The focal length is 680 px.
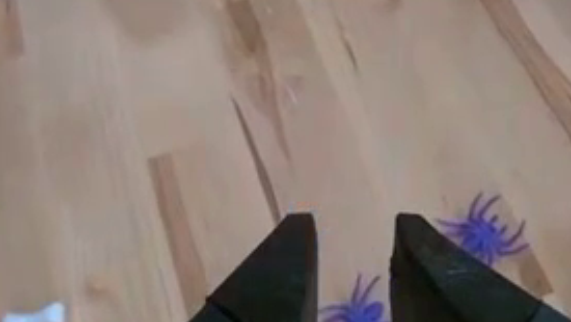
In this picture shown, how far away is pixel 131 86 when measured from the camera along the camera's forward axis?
307 mm

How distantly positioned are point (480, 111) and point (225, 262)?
0.121 meters

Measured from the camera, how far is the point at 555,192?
257 millimetres

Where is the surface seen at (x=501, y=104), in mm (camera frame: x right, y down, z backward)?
(89, -23, -275)

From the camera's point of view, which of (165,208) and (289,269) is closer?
(289,269)

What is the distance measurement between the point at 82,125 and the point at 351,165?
123mm

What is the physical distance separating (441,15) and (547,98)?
6.0cm

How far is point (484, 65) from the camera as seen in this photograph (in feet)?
0.929

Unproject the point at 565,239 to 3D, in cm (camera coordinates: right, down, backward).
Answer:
(10.5, 2.9, -24.9)

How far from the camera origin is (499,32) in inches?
11.36

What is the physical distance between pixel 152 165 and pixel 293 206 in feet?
0.213

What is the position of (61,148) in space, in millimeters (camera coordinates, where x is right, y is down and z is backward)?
(-99, -6, -300)

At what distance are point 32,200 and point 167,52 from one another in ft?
0.290

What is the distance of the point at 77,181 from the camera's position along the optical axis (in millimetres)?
292

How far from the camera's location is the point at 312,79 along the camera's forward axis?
0.965ft

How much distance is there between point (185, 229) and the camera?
27.6 cm

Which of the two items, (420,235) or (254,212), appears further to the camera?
(254,212)

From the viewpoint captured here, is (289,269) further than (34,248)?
No

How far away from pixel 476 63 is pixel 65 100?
0.185 m

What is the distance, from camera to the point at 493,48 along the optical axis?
0.286m

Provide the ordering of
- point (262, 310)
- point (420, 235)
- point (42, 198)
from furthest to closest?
point (42, 198), point (420, 235), point (262, 310)

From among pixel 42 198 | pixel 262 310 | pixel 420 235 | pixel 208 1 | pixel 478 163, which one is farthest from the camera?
pixel 208 1

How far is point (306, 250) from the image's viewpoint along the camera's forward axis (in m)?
0.090
